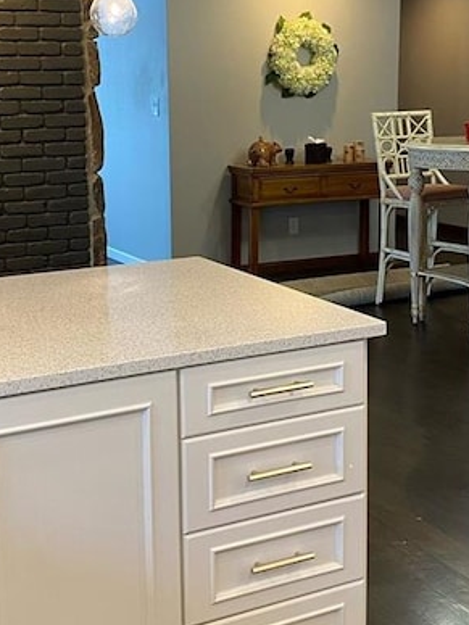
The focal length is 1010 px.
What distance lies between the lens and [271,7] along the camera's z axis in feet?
21.9

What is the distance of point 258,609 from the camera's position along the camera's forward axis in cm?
218

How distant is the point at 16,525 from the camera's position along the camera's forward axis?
1.88 meters

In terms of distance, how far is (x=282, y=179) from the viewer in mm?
6652

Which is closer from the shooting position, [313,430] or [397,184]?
[313,430]

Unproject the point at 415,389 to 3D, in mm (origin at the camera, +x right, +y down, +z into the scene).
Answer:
(793, 332, 4474)

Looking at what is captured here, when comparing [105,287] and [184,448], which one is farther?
[105,287]

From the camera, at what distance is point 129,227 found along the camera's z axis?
297 inches

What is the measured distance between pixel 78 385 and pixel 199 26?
5.05 m

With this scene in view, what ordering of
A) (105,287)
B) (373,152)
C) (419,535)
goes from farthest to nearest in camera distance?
(373,152)
(419,535)
(105,287)

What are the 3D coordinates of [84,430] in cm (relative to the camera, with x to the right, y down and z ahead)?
(-28, 22, 191)

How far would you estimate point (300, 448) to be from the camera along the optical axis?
2.16 m

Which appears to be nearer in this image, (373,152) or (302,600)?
(302,600)

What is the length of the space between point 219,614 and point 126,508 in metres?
0.34

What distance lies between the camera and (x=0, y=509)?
1.86 metres

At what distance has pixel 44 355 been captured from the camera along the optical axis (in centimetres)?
193

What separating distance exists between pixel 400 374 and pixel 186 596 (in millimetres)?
2750

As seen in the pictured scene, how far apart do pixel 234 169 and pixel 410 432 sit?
3.21 m

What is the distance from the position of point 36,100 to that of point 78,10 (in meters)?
0.49

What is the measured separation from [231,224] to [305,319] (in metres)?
4.77

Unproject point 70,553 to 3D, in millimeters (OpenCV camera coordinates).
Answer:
(-309, 450, 1944)

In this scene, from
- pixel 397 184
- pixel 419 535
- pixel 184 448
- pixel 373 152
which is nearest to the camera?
pixel 184 448

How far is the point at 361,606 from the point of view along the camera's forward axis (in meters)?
2.31
